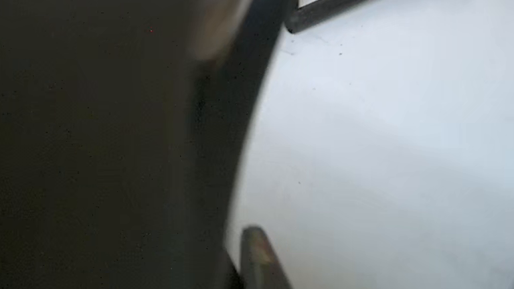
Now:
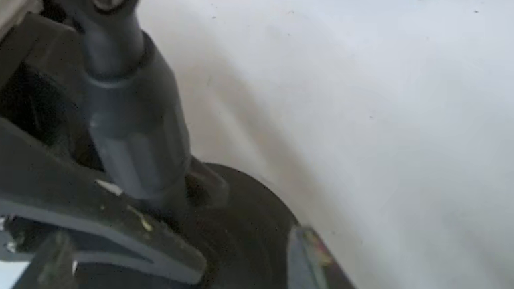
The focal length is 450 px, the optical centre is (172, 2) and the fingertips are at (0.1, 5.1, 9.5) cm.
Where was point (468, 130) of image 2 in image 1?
[379, 163]
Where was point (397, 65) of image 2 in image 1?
[302, 120]
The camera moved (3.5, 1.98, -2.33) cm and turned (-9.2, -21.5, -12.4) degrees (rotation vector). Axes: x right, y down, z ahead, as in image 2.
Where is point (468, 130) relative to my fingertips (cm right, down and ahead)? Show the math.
Match in image 1: (379, 163)
Lens distortion: small
With the camera's turn undone = (379, 163) rotated by (9.2, 21.5, 12.4) degrees = (570, 186)
Disparity in x = 570 - 468 = 102 px
Pixels from centre = 570 - 172 = 398 px
Depth = (focal length · move right - pixels from centre · move ahead) / disparity = (450 · 3.5 - 398 · (-2.33)) / 102 = (1575 - (-927.34)) / 102 = 2502.34 / 102 = 24.5 cm
Right of the camera ≈ 16.1 cm
Down from the camera ≈ 6.6 cm
Offset = (right, down, depth) - fingertips = (16.1, 6.6, 24.5) - (0.1, 5.1, 9.5) = (16.0, 1.5, 15.0) cm
Between the fingers? no
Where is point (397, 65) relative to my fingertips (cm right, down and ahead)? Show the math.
Match in image 1: (302, 120)
Lens distortion: small
With the camera's turn undone = (302, 120) rotated by (9.2, 21.5, 12.4) degrees = (480, 109)
Disparity in x = 480 - 397 = 83 px
Pixels from centre = 480 - 172 = 308 px
Depth = (focal length · move right - pixels from centre · move ahead) / disparity = (450 · 3.5 - 308 · (-2.33)) / 83 = (1575 - (-717.64)) / 83 = 2292.64 / 83 = 27.6 cm
Right of the camera ≈ 13.8 cm
Down from the camera ≈ 3.6 cm
Offset = (right, down, depth) - fingertips = (13.8, 3.6, 27.6) - (0.1, 5.1, 9.5) = (13.7, -1.5, 18.1) cm
Between the fingers? no
